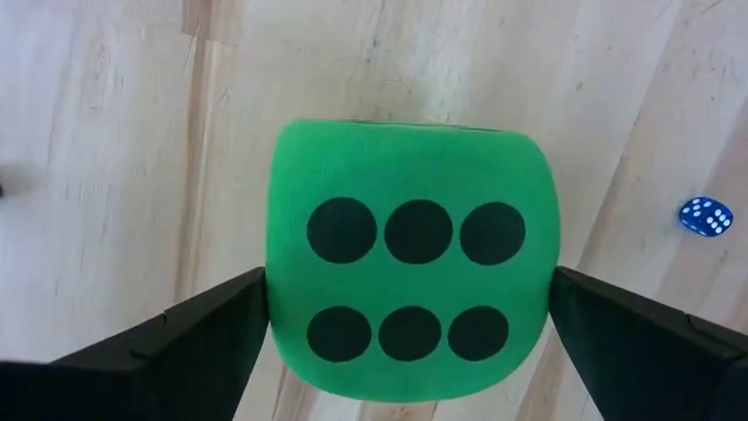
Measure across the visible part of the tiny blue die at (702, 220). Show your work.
Actual size ≈ 1.7 cm
Endpoints: (697, 233), (713, 199)
Apparent size = sqrt((713 - 697)^2 + (233 - 199)^2) = 38 px
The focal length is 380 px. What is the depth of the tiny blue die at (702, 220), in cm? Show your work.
Depth = focal length * actual size / apparent size = 380 * 1.7 / 38 = 17.0 cm
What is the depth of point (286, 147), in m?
0.09
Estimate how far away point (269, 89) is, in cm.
15.4
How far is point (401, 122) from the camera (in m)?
0.16
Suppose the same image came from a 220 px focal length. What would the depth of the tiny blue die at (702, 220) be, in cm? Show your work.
Depth = focal length * actual size / apparent size = 220 * 1.7 / 38 = 9.8 cm
